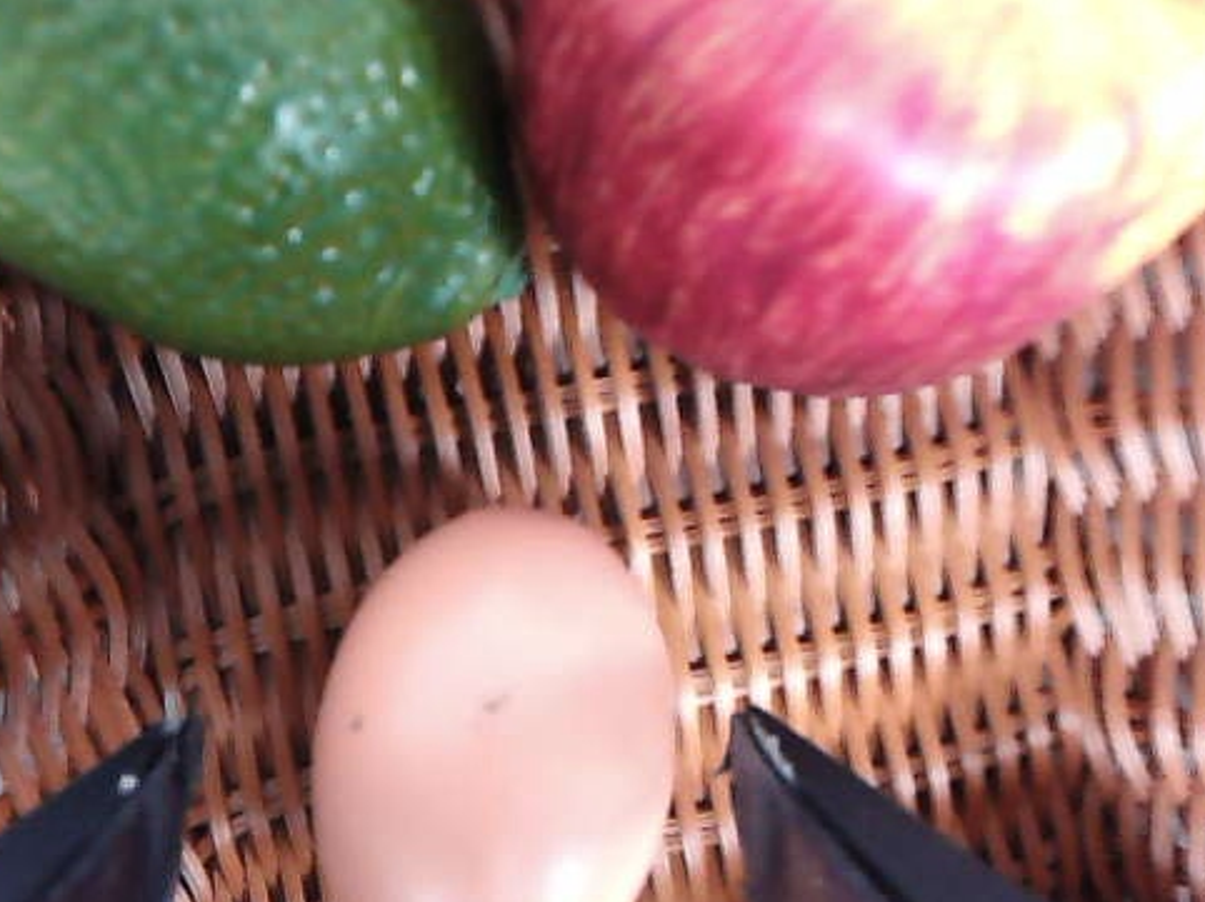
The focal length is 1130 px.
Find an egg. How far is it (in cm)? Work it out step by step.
Location: (496, 725)
Opposite edges: (313, 760), (673, 760)
Size in pixels = 673 - 313 = 360 px
Physical size ~ 4.2 cm
Distance from the camera = focal length * physical size / size in pixels = 1130 * 4.2 / 360 = 13.2 cm
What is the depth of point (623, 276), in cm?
10.9
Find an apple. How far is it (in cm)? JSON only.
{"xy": [861, 123], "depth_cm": 8.6}
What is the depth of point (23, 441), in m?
0.146
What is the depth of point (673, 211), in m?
0.096
